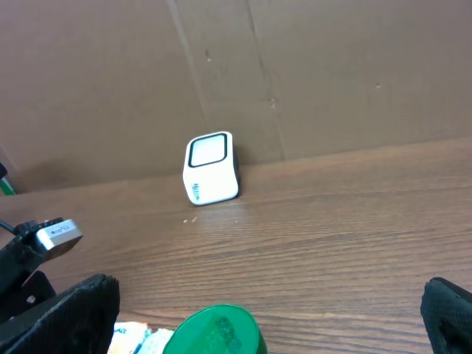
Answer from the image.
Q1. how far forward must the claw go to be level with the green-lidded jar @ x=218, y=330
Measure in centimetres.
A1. 7.0 cm more.

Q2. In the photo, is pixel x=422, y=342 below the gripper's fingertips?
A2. Yes.

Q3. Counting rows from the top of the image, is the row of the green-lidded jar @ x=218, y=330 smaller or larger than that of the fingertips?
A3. The row number is larger for the green-lidded jar @ x=218, y=330.

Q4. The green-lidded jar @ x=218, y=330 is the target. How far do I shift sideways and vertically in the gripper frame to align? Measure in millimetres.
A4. Move 34 mm to the left and 102 mm down.

